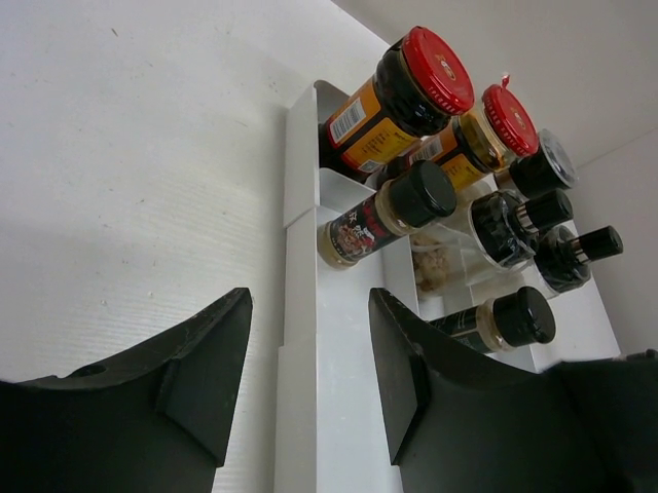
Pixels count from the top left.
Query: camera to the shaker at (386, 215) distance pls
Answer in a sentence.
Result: The range from the camera to the shaker at (386, 215) is 0.264 m.
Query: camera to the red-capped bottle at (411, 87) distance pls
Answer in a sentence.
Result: The range from the camera to the red-capped bottle at (411, 87) is 0.255 m.
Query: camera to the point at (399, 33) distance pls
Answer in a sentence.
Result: The range from the camera to the point at (399, 33) is 0.577 m.
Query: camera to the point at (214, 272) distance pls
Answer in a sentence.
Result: The range from the camera to the point at (214, 272) is 0.259 m.
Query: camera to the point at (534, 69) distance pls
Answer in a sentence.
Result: The range from the camera to the point at (534, 69) is 0.627 m.
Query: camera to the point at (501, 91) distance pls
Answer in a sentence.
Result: The range from the camera to the point at (501, 91) is 0.320 m.
